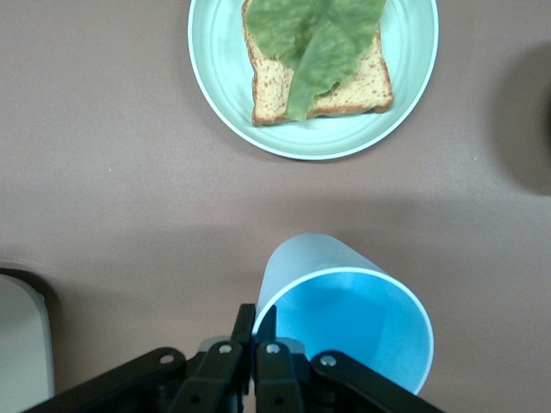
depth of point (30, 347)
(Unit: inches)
Point (30, 347) sits about 10.6 in away.
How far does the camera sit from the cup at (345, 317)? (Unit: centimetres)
About 21.9 cm from the camera.
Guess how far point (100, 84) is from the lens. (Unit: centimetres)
29.0 cm, roughly.
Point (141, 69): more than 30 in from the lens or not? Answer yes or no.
No.
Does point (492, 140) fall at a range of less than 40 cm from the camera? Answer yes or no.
Yes.
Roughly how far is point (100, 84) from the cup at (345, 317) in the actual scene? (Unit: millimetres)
That's roughly 279 mm.
